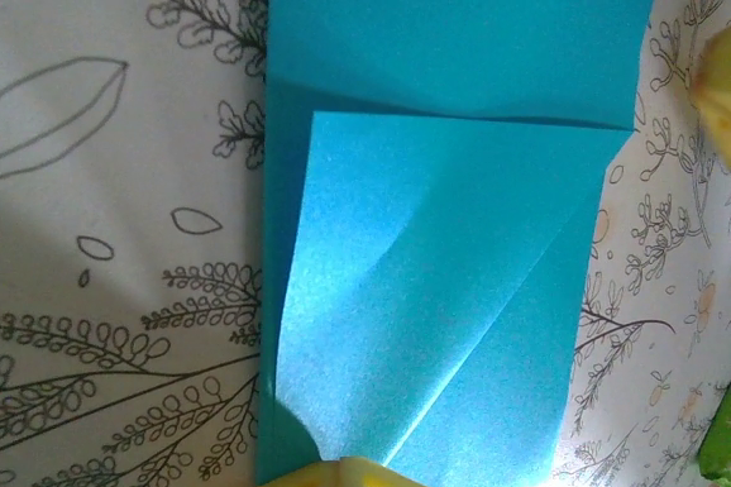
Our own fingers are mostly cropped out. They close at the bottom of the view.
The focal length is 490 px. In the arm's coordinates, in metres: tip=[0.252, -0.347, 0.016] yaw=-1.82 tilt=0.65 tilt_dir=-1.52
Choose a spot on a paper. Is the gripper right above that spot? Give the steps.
Paper: at (453, 316)
Where the gripper would land: (335, 480)
Offset right in the image: about 0.029 m
Offset up in the image: about 0.028 m
Image right, in the arm's axes = (cos(yaw), sin(yaw)) = (cos(-1.82), sin(-1.82)) = (-0.247, -0.969)
Image up, in the arm's axes = (-sin(yaw), cos(yaw)) = (0.969, -0.247)
Move = offset right * image right + offset up * image up = 0.029 * (-0.247, -0.969) + 0.028 * (0.969, -0.247) = (0.020, -0.035) m
Goal = tip + move = (0.252, -0.347) + (0.020, -0.035) = (0.272, -0.382) m
Length of the move = sqrt(0.020^2 + (-0.035)^2) = 0.040 m
Lined up (within 0.02 m)? 0.040 >= 0.02, so no
